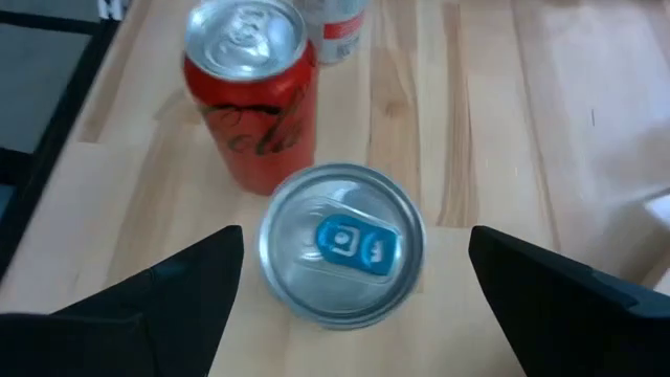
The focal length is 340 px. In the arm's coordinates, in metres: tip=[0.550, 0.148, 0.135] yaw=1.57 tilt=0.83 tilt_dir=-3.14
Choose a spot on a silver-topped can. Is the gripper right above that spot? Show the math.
Silver-topped can: pixel (342, 234)
Where the gripper would land: (366, 244)
Error right in the picture ≈ -0.008 m
Error up in the picture ≈ 0.002 m
Picture right, in the arm's axes = (cos(yaw), sin(yaw)) = (cos(1.57), sin(1.57)) = (0.001, 1.000)
Picture up, in the arm's axes = (-sin(yaw), cos(yaw)) = (-1.000, 0.001)
Move = error right · picture right + error up · picture up = -0.008 · (0.001, 1.000) + 0.002 · (-1.000, 0.001) = (-0.002, -0.008) m
Target = tip + move = (0.550, 0.148) + (-0.002, -0.008) = (0.548, 0.140) m
Distance to move = √((-0.002)² + (-0.008)²) = 0.008 m
Lined up (within 0.02 m)? 0.008 < 0.02, so yes
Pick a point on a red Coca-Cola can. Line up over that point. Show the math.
Red Coca-Cola can: pixel (249, 57)
Where the gripper would land: (366, 244)
Error right in the picture ≈ -0.047 m
Error up in the picture ≈ 0.083 m
Picture right, in the arm's axes = (cos(yaw), sin(yaw)) = (cos(1.57), sin(1.57)) = (0.001, 1.000)
Picture up, in the arm's axes = (-sin(yaw), cos(yaw)) = (-1.000, 0.001)
Move = error right · picture right + error up · picture up = -0.047 · (0.001, 1.000) + 0.083 · (-1.000, 0.001) = (-0.083, -0.047) m
Target = tip + move = (0.550, 0.148) + (-0.083, -0.047) = (0.467, 0.101) m
Distance to move = √((-0.083)² + (-0.047)²) = 0.095 m
Lined up before the move (within 0.02 m)? 0.095 ≥ 0.02, so no
